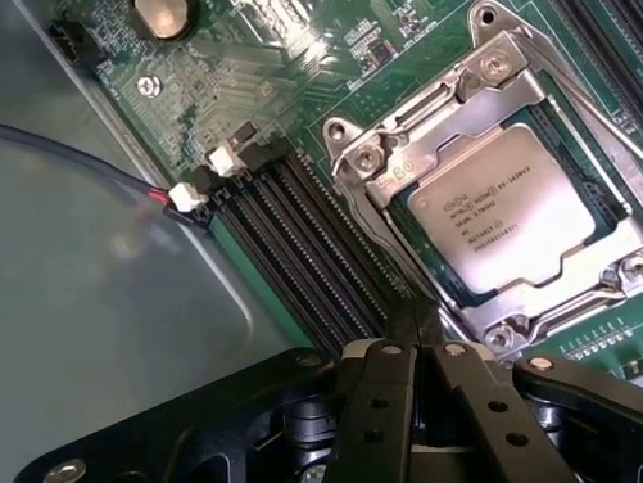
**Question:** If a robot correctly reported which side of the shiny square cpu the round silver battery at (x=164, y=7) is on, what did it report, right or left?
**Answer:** Left.

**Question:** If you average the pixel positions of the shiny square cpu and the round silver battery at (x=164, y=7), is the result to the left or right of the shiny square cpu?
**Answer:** Left.

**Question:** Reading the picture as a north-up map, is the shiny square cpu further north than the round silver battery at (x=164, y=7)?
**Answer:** No.

